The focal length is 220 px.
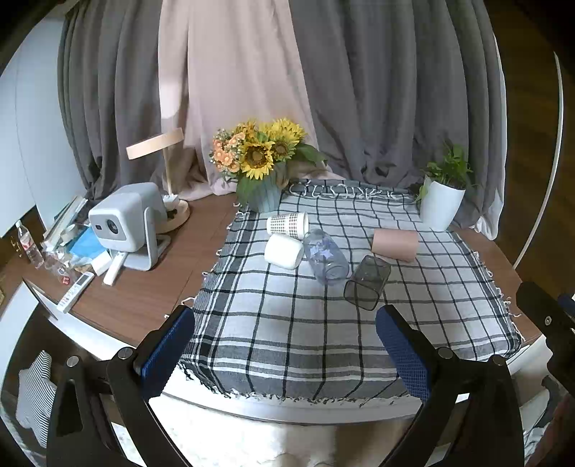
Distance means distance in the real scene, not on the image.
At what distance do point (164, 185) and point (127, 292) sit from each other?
18.80 inches

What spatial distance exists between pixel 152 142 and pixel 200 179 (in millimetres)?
353

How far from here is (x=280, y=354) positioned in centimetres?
32.1

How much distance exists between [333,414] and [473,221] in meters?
0.755

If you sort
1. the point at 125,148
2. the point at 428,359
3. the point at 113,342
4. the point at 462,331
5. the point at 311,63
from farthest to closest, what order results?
the point at 125,148
the point at 311,63
the point at 113,342
the point at 462,331
the point at 428,359

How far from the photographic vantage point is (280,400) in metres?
0.433

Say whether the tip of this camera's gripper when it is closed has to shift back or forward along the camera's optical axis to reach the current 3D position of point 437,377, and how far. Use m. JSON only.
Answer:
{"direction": "back", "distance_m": 0.077}

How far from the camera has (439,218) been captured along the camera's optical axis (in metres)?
0.556

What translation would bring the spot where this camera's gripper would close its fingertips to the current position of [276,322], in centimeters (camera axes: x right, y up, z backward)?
(-1.4, -10.2, -23.9)

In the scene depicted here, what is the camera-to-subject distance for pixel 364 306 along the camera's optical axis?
0.387 m

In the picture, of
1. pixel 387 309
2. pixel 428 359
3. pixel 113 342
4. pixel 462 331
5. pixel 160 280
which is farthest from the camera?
pixel 160 280

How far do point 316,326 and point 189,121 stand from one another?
2.518ft

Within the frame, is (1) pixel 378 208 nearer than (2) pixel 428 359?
No

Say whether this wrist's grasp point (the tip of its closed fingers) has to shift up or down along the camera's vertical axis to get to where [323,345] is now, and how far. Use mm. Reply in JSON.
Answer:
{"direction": "down", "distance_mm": 131}

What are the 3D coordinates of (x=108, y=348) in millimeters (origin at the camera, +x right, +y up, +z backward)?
(-391, -232, -331)

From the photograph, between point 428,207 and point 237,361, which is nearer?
point 237,361

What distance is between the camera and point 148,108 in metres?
0.586

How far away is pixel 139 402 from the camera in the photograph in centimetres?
4.3

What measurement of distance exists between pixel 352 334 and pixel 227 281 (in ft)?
0.880

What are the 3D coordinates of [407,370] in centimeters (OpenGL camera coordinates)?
(5.0, -5.1, -6.9)

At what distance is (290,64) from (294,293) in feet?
2.160

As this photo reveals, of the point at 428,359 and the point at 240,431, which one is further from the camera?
the point at 240,431

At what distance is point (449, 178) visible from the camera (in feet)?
1.607

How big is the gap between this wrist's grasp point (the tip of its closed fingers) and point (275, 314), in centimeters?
27.0

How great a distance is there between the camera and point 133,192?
425 millimetres

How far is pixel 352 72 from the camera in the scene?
1.608ft

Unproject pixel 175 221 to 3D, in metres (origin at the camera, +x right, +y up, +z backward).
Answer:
(-0.334, 0.071, -0.617)
